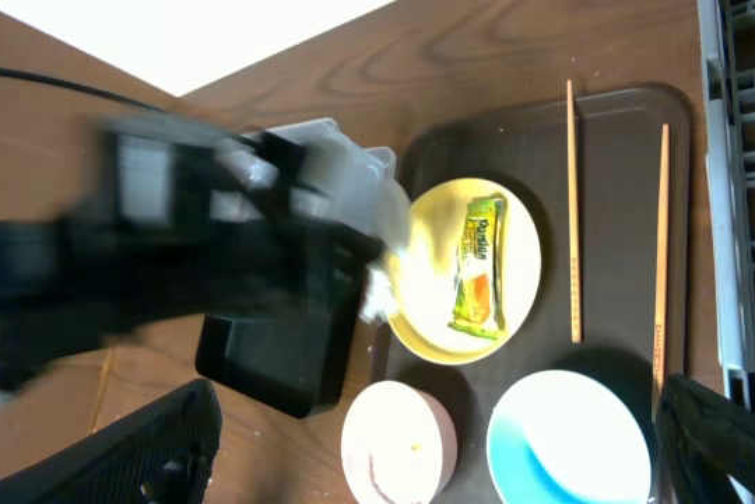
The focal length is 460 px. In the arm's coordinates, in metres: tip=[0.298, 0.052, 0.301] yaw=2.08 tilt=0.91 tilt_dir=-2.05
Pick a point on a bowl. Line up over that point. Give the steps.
Bowl: pixel (568, 455)
Spot straight below the gripper: (672, 395)
Error right in the image ≈ -0.081 m
Error up in the image ≈ -0.046 m
Image right, in the arm's axes = (cos(yaw), sin(yaw)) = (cos(2.08), sin(2.08)) = (-0.487, 0.873)
Image up, in the arm's axes = (-sin(yaw), cos(yaw)) = (-0.873, -0.487)
Move = error right × image right + error up × image up = -0.081 × (-0.487, 0.873) + (-0.046) × (-0.873, -0.487) = (0.080, -0.048) m
Goal = tip + move = (0.298, 0.052) + (0.080, -0.048) = (0.378, 0.004) m
Length of the move = √(0.080² + (-0.048)²) = 0.093 m
Already lined up (within 0.02 m)? 0.093 ≥ 0.02, so no
